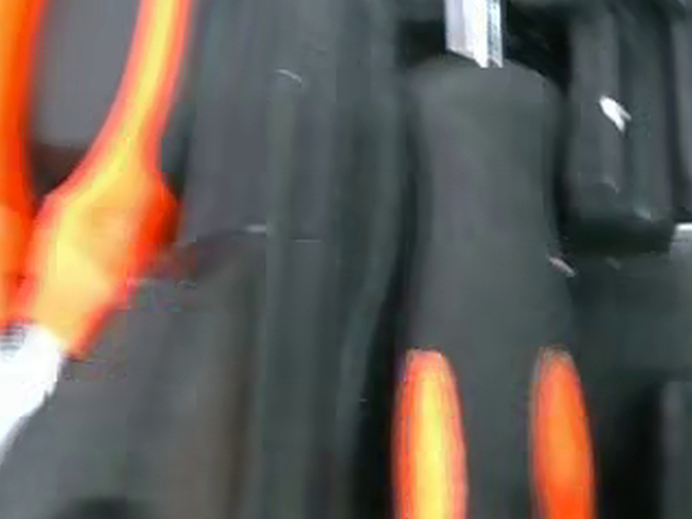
> please estimate depth for pixel (153,389)
Options: 71 mm | 49 mm
71 mm
> Next, the distance between pixel (66,182) and pixel (101,515).
Options: 82 mm | 148 mm
82 mm
> what is distance of pixel (66,182) to the camera
Options: 136 mm | 213 mm
136 mm
> Answer this for the image: pixel (101,515) closer to the camera than pixel (319,192)?
Options: No | Yes
Yes
> how far away is pixel (634,145) from the camera in this shot
Options: 174 mm | 112 mm
112 mm
> What is the true 3D distance from pixel (634,145) to pixel (319,192)?
Options: 7 mm | 23 mm | 13 mm | 42 mm
42 mm
